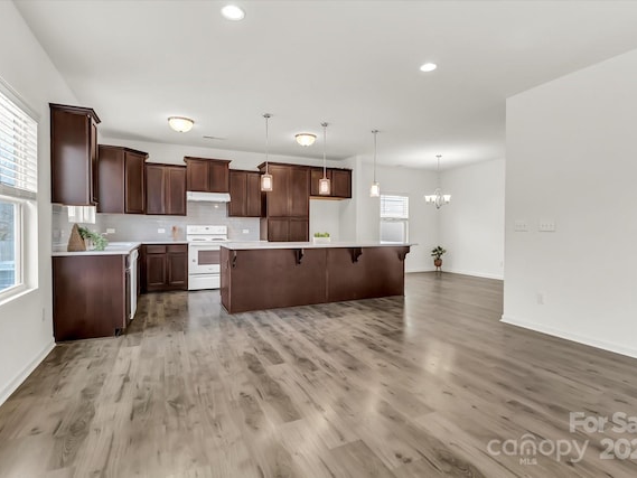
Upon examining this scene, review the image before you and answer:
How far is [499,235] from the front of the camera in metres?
7.80

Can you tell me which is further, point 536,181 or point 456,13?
point 536,181

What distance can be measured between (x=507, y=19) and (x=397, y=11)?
88 cm

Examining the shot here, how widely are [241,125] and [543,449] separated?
211 inches

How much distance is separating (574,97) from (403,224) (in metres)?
5.75

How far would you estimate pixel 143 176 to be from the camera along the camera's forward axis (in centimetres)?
630

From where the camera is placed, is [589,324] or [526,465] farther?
[589,324]

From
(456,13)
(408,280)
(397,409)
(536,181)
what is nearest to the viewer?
(397,409)

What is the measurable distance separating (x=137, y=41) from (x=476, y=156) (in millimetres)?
6816

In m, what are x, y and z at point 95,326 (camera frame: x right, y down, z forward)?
(-2.33, 0.91, 3.64)

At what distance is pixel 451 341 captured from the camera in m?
3.44

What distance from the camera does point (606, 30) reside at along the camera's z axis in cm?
276

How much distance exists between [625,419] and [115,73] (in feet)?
17.1

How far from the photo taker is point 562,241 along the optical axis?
3.61 m

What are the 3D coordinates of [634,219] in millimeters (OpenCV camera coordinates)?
(2910, -175, 3068)

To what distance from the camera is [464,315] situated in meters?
4.53

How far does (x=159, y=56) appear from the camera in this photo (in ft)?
10.9

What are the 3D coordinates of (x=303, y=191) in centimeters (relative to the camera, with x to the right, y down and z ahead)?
(-31, -103, 747)

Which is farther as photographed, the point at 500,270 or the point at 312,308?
the point at 500,270

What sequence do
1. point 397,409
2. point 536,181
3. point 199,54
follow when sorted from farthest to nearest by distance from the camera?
1. point 536,181
2. point 199,54
3. point 397,409

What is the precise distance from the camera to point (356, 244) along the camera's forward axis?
18.2 ft

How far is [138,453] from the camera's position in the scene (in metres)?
1.76

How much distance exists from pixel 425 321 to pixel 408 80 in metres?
2.85
